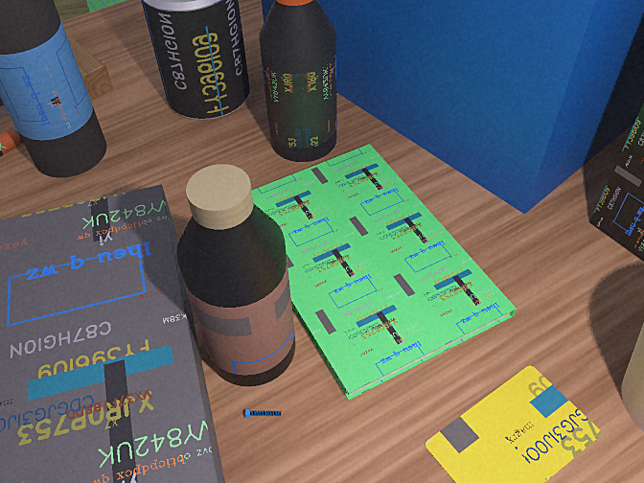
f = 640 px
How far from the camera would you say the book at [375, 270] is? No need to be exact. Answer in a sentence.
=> Seen from the camera, the book at [375, 270] lies at a depth of 430 mm.
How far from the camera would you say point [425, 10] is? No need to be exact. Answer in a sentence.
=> Seen from the camera, point [425, 10] lies at a depth of 436 mm.
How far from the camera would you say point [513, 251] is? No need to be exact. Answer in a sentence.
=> Seen from the camera, point [513, 251] lies at a depth of 450 mm.
